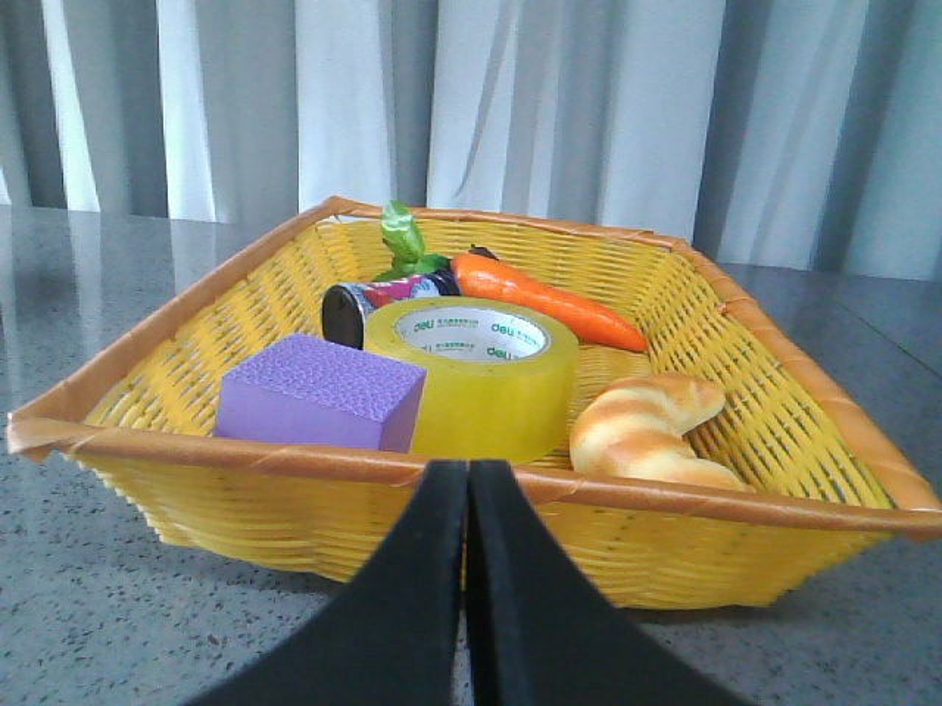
1. If the image is split into two equal columns numbered 0 and 1 from the right, which holds the yellow basket at pixel (296, 508), column 0 or column 1?
column 1
2. Is the yellow basket at pixel (296, 508) less or more of a hazard to an arm working on the right side of the view than to one on the left?
less
